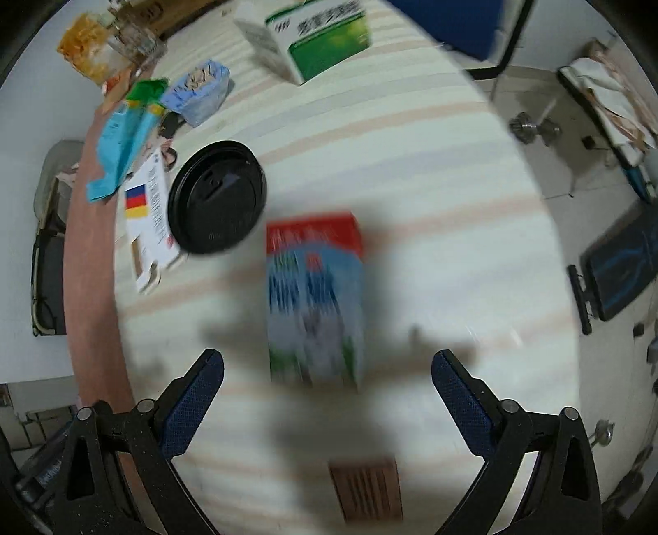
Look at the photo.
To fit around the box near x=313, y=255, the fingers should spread five centimetres.
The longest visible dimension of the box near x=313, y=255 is nine centimetres.
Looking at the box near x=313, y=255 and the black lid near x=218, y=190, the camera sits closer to the box.
